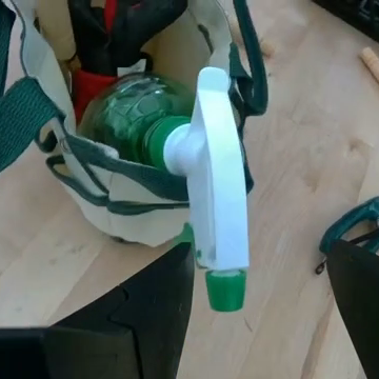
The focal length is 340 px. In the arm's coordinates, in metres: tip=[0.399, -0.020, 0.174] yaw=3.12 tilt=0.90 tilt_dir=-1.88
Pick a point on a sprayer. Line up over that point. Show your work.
Sprayer: at (204, 200)
Spot straight below the gripper: (250, 258)
Offset right in the image ≈ -0.014 m
Offset up in the image ≈ 0.022 m
Image right, in the arm's axes = (cos(yaw), sin(yaw)) = (cos(3.12), sin(3.12)) = (-1.000, 0.022)
Image up, in the arm's axes = (-sin(yaw), cos(yaw)) = (-0.022, -1.000)
Move = offset right · image right + offset up · image up = -0.014 · (-1.000, 0.022) + 0.022 · (-0.022, -1.000) = (0.014, -0.022) m
New position = tip + move = (0.399, -0.020) + (0.014, -0.022) = (0.413, -0.042) m
Distance to move = √(0.014² + (-0.022)²) = 0.026 m
Lined up already (within 0.02 m)? 0.026 ≥ 0.02, so no
